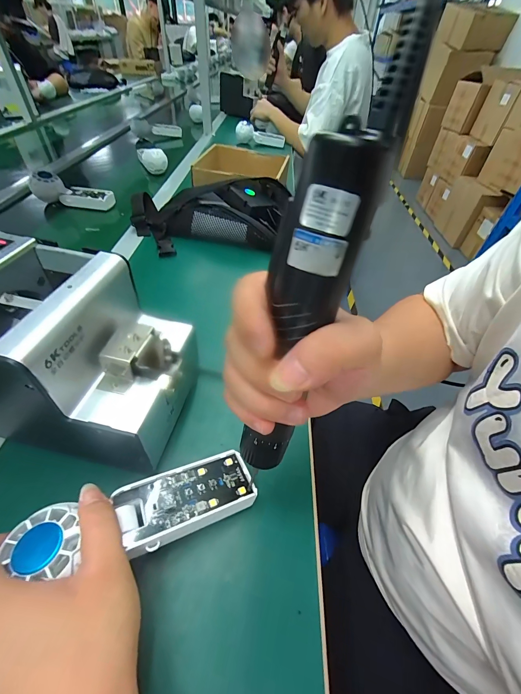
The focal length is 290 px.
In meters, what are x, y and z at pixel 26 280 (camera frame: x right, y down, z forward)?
(-0.208, -0.059, 0.263)

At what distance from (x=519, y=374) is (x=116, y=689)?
1.024 ft

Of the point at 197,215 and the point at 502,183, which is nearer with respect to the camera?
the point at 197,215

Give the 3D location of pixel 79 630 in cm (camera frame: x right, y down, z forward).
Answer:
(-9.1, 14.3, 14.9)

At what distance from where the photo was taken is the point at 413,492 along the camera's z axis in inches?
12.21

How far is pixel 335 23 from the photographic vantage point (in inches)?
39.46

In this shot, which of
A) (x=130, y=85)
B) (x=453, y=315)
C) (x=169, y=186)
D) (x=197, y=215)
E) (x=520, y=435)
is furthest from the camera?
(x=130, y=85)

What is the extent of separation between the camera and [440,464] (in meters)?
0.30

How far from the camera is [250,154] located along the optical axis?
76.6 cm

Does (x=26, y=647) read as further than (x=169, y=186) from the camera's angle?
No

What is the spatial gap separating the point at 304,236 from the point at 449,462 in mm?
288

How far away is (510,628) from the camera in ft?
0.70

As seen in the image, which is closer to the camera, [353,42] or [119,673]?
[119,673]

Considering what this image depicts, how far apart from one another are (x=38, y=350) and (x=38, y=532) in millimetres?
117

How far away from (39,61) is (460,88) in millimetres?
2474

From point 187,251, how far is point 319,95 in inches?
33.04

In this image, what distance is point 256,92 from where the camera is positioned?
4.205 ft

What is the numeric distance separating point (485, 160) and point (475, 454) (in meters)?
2.58

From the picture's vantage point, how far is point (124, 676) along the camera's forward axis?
0.482ft

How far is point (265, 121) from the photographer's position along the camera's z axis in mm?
1153

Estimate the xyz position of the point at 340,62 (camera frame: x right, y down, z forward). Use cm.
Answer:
(26.0, -91.9, 95.2)

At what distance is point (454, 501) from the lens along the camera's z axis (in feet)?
0.89

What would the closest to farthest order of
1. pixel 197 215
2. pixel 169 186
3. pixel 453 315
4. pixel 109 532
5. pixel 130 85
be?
pixel 109 532
pixel 453 315
pixel 197 215
pixel 169 186
pixel 130 85
